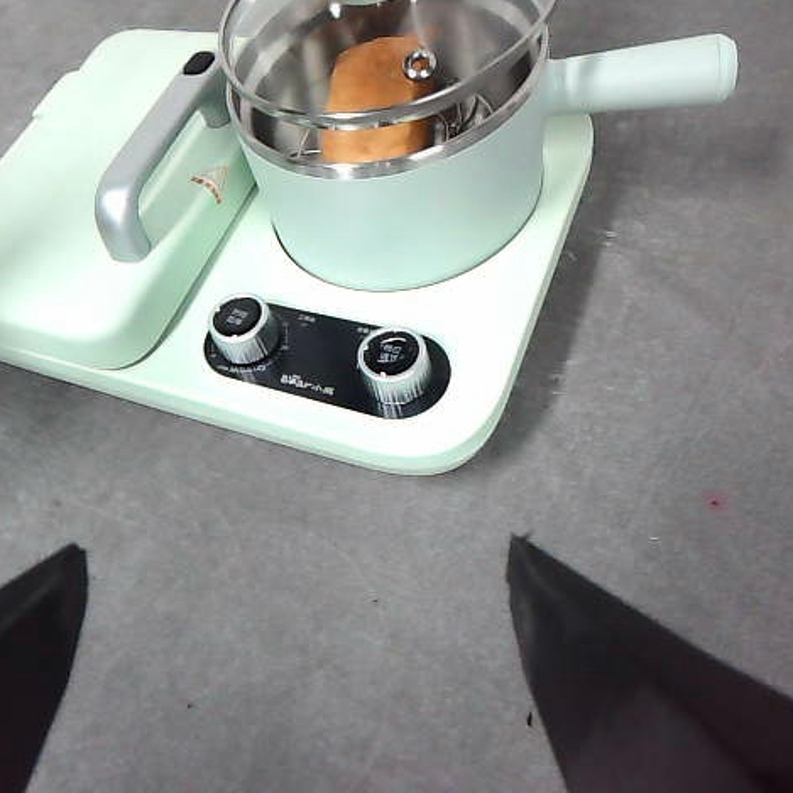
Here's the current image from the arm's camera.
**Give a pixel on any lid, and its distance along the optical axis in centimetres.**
286,58, 39.4 cm

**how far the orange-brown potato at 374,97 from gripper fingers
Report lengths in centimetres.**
29.1

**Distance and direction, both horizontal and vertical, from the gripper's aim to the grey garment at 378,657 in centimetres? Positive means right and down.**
grey garment not visible

